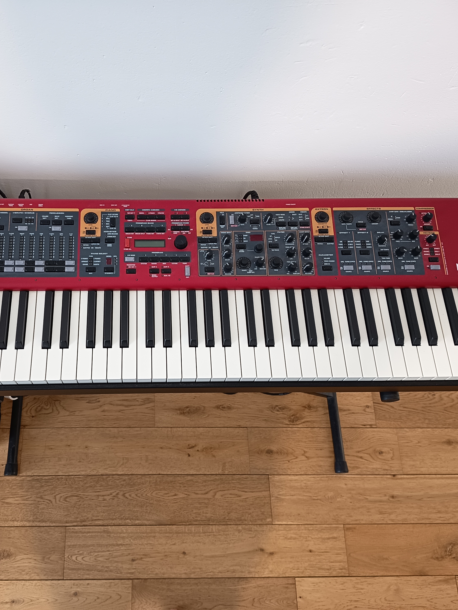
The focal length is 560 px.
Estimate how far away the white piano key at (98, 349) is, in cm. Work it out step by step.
Endpoints: (102, 291), (98, 382)
Physical span ≈ 14.7 cm
Span in pixels = √((102 − 98)² + (382 − 291)²) = 91 px
Depth = focal length × physical span ÷ span in pixels = 560 × 14.7 ÷ 91 = 90.5 cm
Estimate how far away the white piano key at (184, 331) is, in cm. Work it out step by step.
Endpoints: (187, 291), (190, 381)
Physical span ≈ 14.6 cm
Span in pixels = √((190 − 187)² + (381 − 291)²) = 90 px
Depth = focal length × physical span ÷ span in pixels = 560 × 14.6 ÷ 90 = 90.8 cm
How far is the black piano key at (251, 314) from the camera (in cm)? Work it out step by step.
Endpoints: (248, 289), (252, 346)
Physical span ≈ 9.4 cm
Span in pixels = √((252 − 248)² + (346 − 289)²) = 57 px
Depth = focal length × physical span ÷ span in pixels = 560 × 9.4 ÷ 57 = 92.4 cm
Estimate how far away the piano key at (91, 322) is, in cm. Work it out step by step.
Endpoints: (92, 290), (90, 348)
Physical span ≈ 9.2 cm
Span in pixels = √((92 − 90)² + (348 − 290)²) = 58 px
Depth = focal length × physical span ÷ span in pixels = 560 × 9.2 ÷ 58 = 88.8 cm
